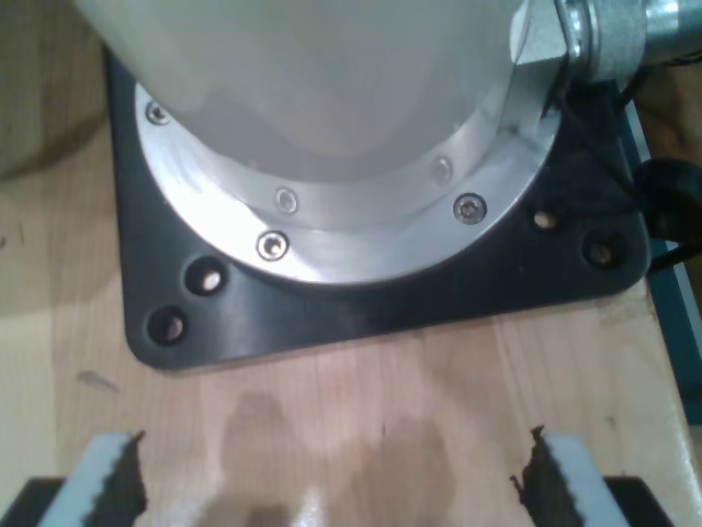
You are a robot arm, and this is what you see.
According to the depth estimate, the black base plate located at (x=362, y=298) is 18.8 centimeters from the camera.
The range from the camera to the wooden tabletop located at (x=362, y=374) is 18.7 centimeters.
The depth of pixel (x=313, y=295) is 18.9 centimeters.
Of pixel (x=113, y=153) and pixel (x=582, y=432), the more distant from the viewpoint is pixel (x=113, y=153).
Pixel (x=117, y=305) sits 19.9 centimeters from the camera.
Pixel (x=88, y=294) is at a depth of 20.1 centimeters.
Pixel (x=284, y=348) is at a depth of 18.7 centimeters.
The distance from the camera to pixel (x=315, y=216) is 17.5 centimeters.
